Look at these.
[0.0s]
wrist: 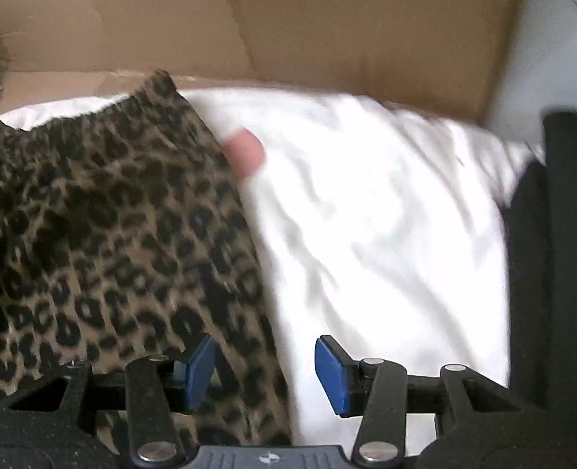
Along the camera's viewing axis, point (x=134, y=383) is 0.08 meters out.
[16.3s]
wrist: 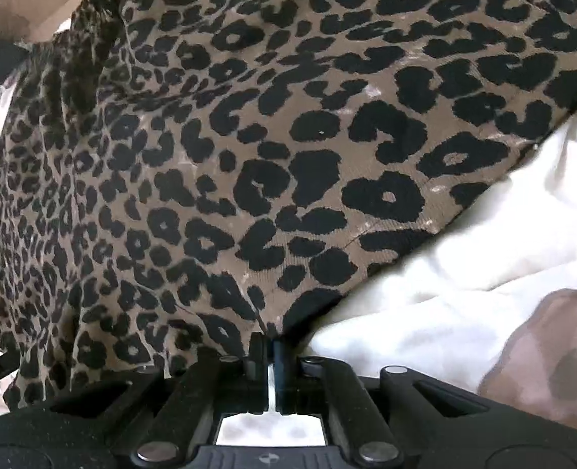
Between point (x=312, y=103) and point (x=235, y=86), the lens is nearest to point (x=312, y=103).
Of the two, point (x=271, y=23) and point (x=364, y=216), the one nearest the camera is point (x=364, y=216).
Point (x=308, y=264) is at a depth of 0.17 meters.
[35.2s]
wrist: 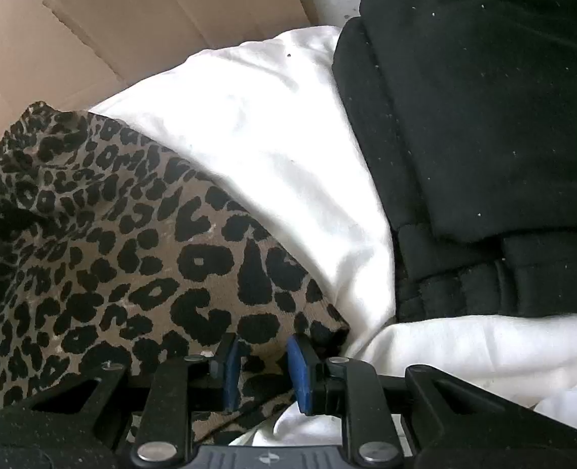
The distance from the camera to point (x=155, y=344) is 0.17 meters.
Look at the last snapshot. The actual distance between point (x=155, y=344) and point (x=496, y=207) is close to 0.17 meters.
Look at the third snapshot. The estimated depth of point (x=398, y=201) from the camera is 0.17 meters.
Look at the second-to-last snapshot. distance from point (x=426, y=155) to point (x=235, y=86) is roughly 0.11 meters
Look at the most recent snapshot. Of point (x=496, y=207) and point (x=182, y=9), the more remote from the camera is point (x=182, y=9).
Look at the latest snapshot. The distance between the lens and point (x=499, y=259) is 0.14 meters.
